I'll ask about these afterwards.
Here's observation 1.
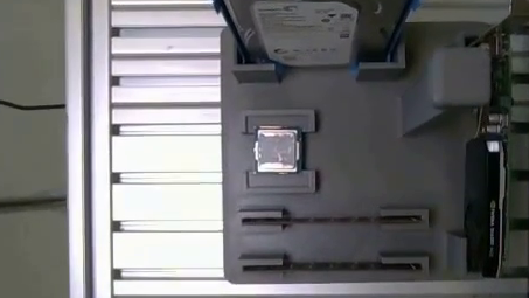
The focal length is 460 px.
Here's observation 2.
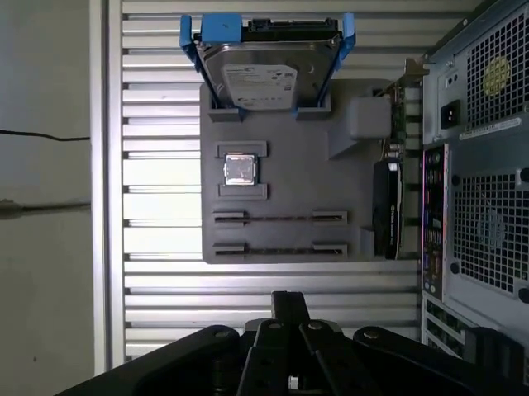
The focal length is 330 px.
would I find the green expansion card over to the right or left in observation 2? right
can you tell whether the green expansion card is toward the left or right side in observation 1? right
